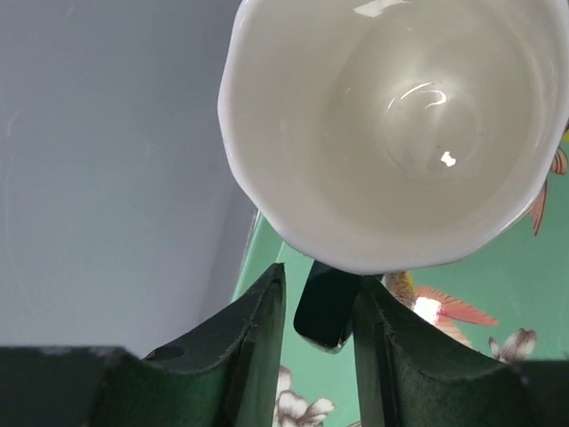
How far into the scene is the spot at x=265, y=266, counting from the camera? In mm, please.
approx. 237 millimeters
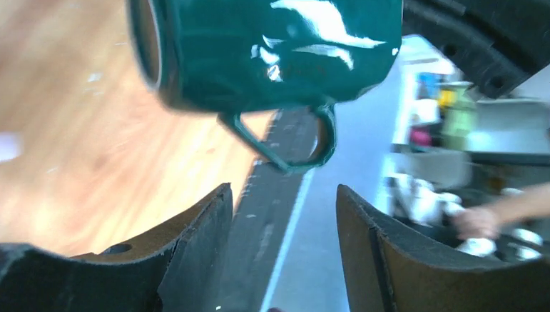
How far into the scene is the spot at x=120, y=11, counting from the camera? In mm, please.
approx. 269 millimeters
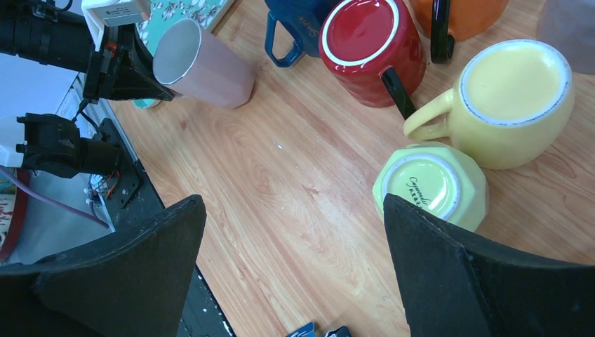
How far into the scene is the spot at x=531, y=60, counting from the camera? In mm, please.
approx. 180 millimeters
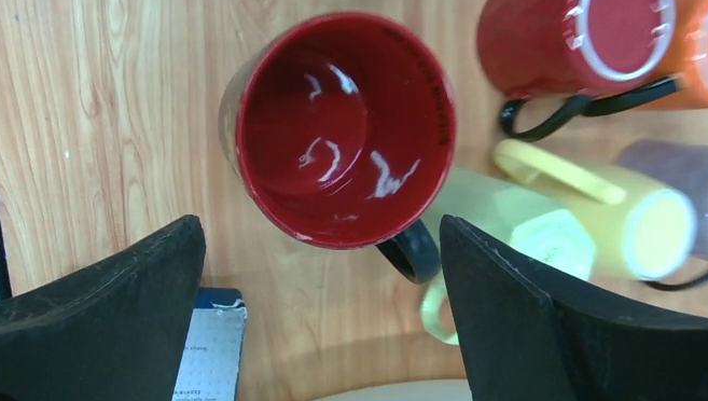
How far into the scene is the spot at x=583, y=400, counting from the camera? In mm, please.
approx. 74 millimeters
